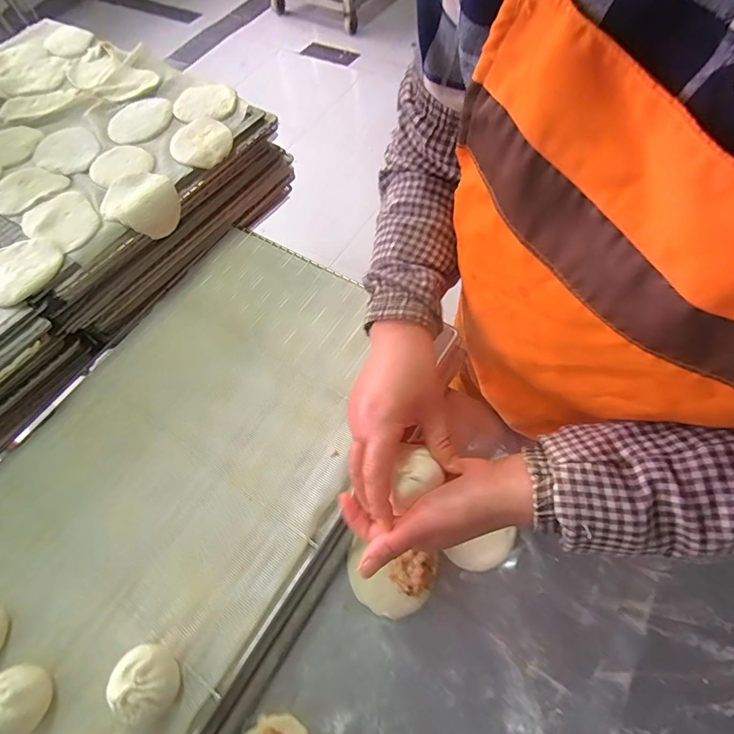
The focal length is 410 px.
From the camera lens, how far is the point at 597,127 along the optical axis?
0.18 m

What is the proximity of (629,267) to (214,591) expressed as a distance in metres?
0.44

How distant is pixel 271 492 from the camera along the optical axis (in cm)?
44.1

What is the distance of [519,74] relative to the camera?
193 mm

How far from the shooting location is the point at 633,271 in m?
0.18

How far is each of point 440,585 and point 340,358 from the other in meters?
0.27

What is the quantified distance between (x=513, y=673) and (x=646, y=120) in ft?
1.48

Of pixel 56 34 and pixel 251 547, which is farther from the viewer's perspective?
pixel 56 34

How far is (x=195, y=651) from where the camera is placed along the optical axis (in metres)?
0.38

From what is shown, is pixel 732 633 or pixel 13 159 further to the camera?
pixel 13 159

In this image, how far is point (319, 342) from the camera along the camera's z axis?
1.710 feet

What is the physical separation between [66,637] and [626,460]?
20.31 inches

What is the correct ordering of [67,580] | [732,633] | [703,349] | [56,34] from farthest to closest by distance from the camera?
[56,34], [67,580], [732,633], [703,349]

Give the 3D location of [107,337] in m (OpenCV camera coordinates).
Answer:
(-0.366, -0.041, 0.575)

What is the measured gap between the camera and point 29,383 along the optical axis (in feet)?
1.66

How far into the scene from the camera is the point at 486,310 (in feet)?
1.01

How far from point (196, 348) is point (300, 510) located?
25.5 centimetres

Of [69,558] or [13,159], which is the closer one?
[69,558]

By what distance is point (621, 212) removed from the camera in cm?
18.3

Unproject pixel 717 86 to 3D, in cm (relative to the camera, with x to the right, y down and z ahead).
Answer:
(12.7, -10.2, 14.8)

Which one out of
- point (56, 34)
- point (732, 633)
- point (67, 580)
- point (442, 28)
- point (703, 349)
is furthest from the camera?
point (56, 34)

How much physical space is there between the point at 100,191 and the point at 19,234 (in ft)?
0.36

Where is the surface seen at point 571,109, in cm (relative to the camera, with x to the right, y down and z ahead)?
(9.1, -11.5, 18.2)
